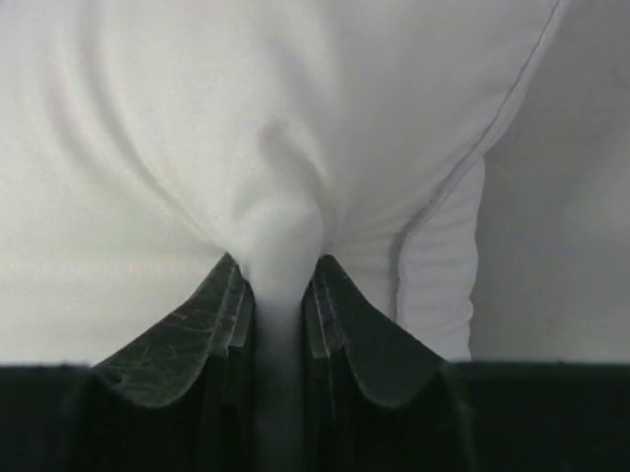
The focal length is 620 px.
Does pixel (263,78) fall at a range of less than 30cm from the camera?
Yes
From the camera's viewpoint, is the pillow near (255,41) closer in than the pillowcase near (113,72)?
Yes
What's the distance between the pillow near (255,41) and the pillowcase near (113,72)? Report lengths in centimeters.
4.7
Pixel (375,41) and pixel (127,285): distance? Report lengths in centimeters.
9.3
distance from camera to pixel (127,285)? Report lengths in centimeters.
16.9
